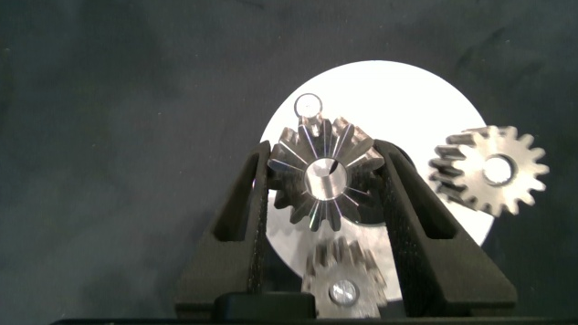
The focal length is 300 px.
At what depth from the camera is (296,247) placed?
175mm

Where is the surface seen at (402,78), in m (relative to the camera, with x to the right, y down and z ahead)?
(0.063, -0.047, 0.164)

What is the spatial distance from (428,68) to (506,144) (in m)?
0.061

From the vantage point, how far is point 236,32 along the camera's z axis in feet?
0.596

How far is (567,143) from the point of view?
0.540ft

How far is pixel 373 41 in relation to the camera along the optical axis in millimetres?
173

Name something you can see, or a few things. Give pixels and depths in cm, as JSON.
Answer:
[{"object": "round white base plate", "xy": [408, 90], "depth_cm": 16.5}, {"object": "thin upright pin", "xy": [310, 104], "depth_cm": 16.4}, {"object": "smaller gear", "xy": [321, 177], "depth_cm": 10.9}]

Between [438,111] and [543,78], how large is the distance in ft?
0.207

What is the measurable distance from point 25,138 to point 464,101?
278mm

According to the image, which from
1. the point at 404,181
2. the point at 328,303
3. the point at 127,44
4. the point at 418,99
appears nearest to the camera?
the point at 404,181

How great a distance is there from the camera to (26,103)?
7.83 inches

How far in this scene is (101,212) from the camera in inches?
7.74

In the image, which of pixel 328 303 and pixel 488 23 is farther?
pixel 488 23

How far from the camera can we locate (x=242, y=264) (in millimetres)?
70

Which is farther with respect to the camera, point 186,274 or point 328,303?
point 328,303

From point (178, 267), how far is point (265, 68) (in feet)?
0.454

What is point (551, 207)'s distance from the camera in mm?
166

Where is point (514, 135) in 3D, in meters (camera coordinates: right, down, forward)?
(0.107, -0.013, 0.137)
